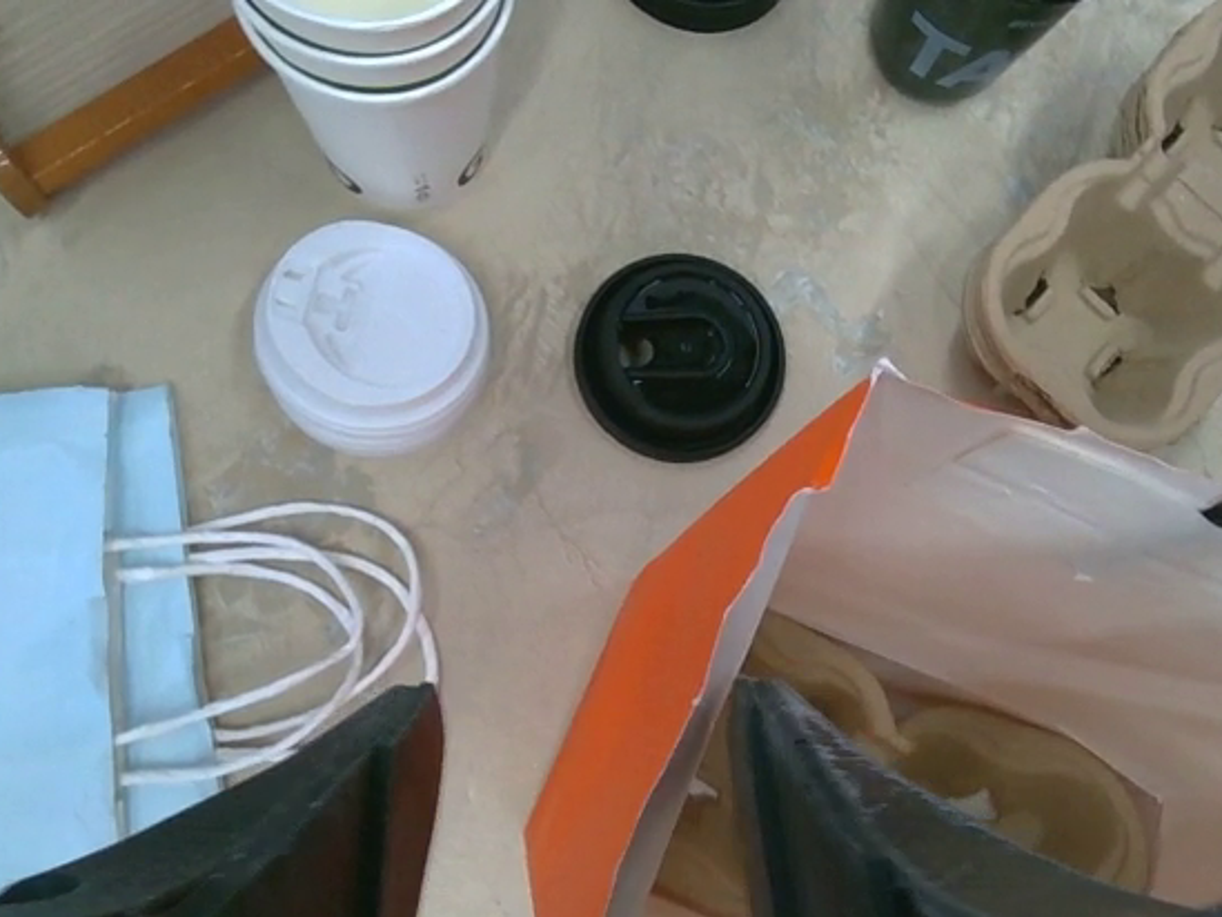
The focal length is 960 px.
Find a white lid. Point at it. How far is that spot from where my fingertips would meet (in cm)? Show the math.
Where the fingertips would meet: pixel (589, 705), depth ≈ 14.8 cm
White lid: pixel (366, 312), depth ≈ 36.5 cm
Ahead = object depth − fingertip depth = 36.5 − 14.8 = 21.7 cm
Right of the fingertips ≈ -9.7 cm
Down from the fingertips ≈ -11.3 cm
Straight-line distance = √(ahead² + right² + down²) = √(21.7² + (-9.7)² + (-11.3)²) = 26.3 cm
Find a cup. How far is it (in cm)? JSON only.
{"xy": [399, 134], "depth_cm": 32.1}
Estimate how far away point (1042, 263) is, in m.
0.389
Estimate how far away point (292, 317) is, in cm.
35.4
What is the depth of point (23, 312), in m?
0.376
